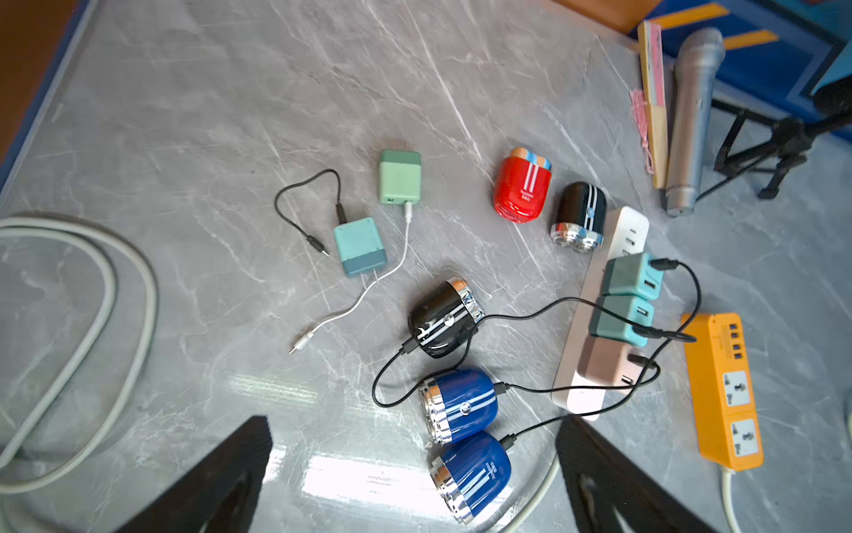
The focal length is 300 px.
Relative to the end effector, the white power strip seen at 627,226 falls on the right.
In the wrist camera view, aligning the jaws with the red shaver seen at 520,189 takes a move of 108 mm to the right and 11 mm up.
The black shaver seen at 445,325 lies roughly 184 mm from the fingertips.
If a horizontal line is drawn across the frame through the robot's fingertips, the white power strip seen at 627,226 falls above it.
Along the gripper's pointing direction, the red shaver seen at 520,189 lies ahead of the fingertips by 246 mm.
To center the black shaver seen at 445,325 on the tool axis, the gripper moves 27 mm to the right and 86 mm down.
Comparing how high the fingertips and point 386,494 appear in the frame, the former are higher.
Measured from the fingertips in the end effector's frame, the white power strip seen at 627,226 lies 241 mm to the right, 32 mm down and 258 mm forward.
